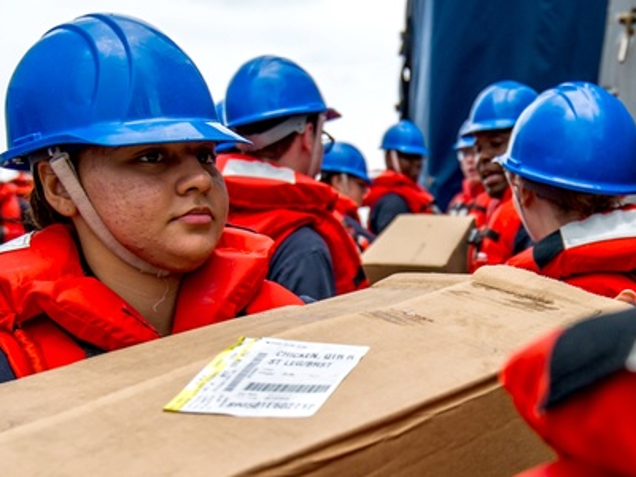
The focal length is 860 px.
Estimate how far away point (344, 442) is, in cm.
65.7
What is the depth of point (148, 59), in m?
1.106
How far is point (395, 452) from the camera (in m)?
0.686
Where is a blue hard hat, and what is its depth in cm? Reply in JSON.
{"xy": [105, 89], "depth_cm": 107.9}
